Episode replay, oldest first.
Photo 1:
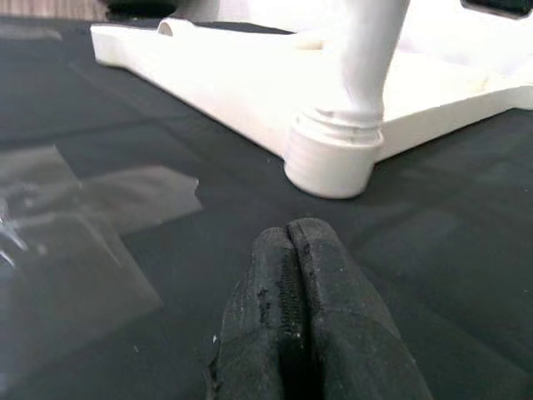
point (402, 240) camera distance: 0.188 m
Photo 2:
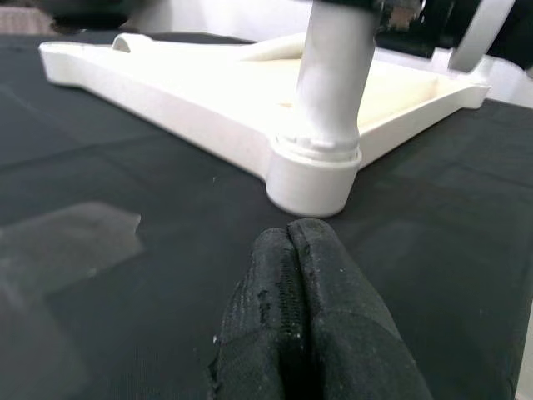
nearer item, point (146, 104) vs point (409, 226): point (409, 226)
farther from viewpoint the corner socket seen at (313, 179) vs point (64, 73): point (64, 73)
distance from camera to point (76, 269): 0.143 m
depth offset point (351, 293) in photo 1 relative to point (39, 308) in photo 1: -0.054 m
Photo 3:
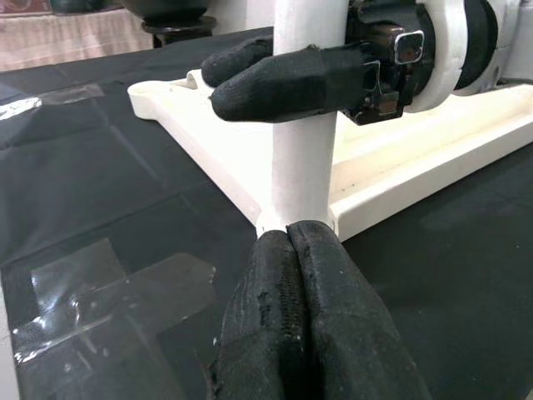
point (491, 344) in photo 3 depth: 0.216 m
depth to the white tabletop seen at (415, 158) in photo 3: 0.324 m
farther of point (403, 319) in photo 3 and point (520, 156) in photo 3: point (520, 156) in photo 3
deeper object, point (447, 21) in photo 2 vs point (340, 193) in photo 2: point (340, 193) in photo 2
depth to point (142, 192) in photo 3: 0.328 m
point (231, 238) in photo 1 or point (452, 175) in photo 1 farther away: point (452, 175) in photo 1
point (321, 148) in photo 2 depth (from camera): 0.184 m
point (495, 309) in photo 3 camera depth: 0.237 m
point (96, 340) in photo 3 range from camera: 0.207 m
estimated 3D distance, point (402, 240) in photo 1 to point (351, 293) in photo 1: 0.136 m
